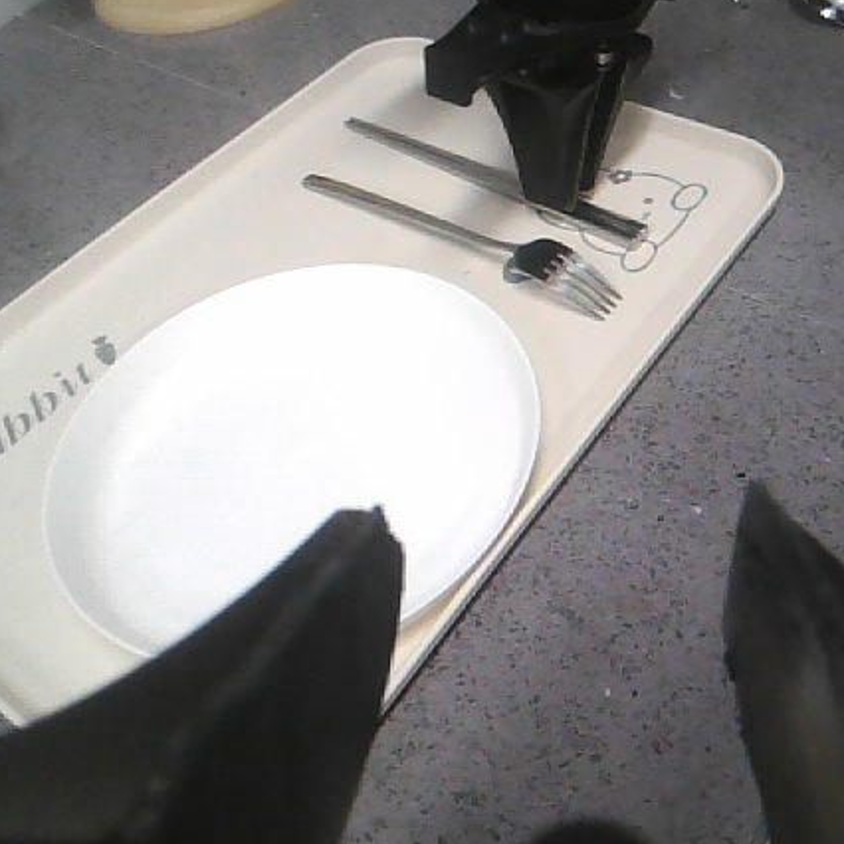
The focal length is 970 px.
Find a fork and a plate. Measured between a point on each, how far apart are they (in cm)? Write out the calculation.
Fork: pixel (547, 262), depth ≈ 43.2 cm
Plate: pixel (306, 395), depth ≈ 39.8 cm
Difference across the image ≈ 11.4 cm
Depth difference = 43.2 - 39.8 = 3.4 cm
Total distance = sqrt(difference across the image^2 + depth difference^2) = sqrt(11.4^2 + 3.4^2) = 11.9 cm
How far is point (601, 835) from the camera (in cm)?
28.4
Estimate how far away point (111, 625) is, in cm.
32.2
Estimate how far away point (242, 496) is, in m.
0.367
